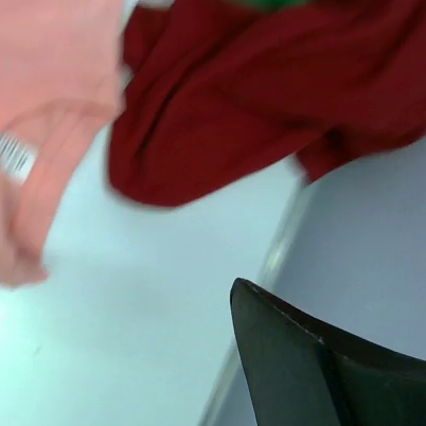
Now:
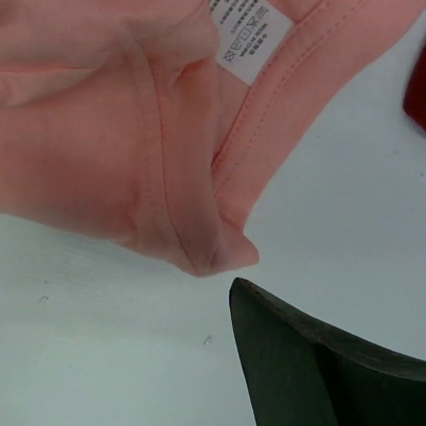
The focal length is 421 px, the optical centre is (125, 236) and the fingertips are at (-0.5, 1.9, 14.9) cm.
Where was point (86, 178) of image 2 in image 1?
out of view
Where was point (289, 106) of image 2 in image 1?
[47, 188]
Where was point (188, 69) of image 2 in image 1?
out of view
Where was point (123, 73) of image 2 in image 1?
out of view
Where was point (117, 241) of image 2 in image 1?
out of view
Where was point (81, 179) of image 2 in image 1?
out of view
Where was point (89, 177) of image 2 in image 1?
out of view
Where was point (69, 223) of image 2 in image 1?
out of view
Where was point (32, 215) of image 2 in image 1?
out of view
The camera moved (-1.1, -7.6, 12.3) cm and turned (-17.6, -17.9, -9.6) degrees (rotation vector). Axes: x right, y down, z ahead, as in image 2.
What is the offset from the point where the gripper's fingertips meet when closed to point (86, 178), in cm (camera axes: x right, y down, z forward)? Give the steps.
Match in image 1: out of view, so can't triangulate
Depth ≈ 15.9 cm
Right of the camera = (x − centre x) × depth / focal length = (86 − 125) × 15.9 / 421 = -1.5 cm
Down from the camera = (y − centre y) × depth / focal length = (178 − 236) × 15.9 / 421 = -2.2 cm
From the fingertips = (right, down, depth) − fingertips = (-1.5, -2.2, 15.9) − (-0.5, 1.9, 14.9) = (-1.0, -4.1, 1.0) cm
Between the fingers? no
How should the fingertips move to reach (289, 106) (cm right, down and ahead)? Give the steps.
Match in image 1: (47, 188)
Lens distortion: small
With the camera's turn undone = (47, 188) rotated by (17.6, 17.9, 9.6) degrees = (201, 46)
Shift in x = 201 − 289 = -88 px
Pixels from centre = 201 − 125 = 76 px
Depth = (focal length × move right − pixels from centre × move ahead) / shift = (421 × (-1.1) − 76 × 12.3) / (-88) = (-463.1 − 934.8) / (-88) = -1397.9 / (-88) = 15.9 cm
Right of the camera = (x − centre x) × depth / focal length = (289 − 125) × 15.9 / 421 = 6.2 cm
Down from the camera = (y − centre y) × depth / focal length = (106 − 236) × 15.9 / 421 = -4.9 cm
From the fingertips = (right, down, depth) − fingertips = (6.2, -4.9, 15.9) − (-0.5, 1.9, 14.9) = (6.7, -6.8, 1.0) cm
Between the fingers? no
